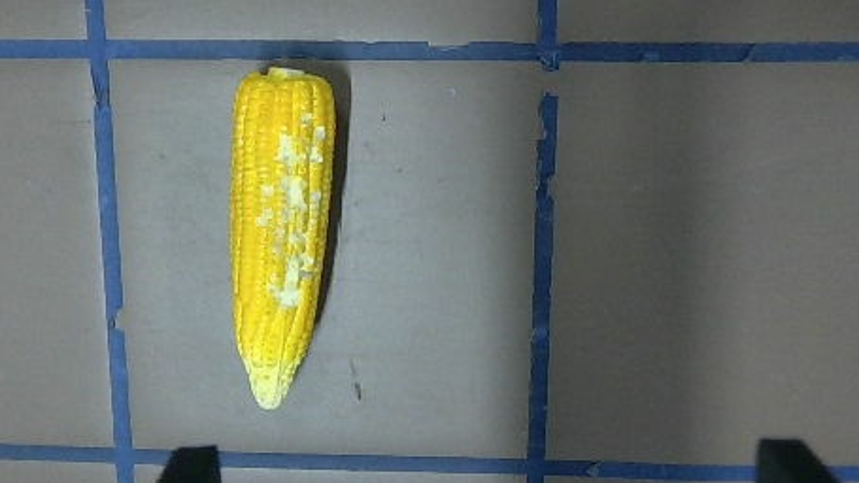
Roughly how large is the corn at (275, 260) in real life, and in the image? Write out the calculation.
Real size ≈ 18.2 cm
Endpoints: (265, 406), (288, 71)
Size in the image = √((288 - 265)² + (406 - 71)²) = 336 px
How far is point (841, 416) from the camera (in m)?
0.489
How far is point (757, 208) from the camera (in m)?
0.468
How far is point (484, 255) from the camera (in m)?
0.481
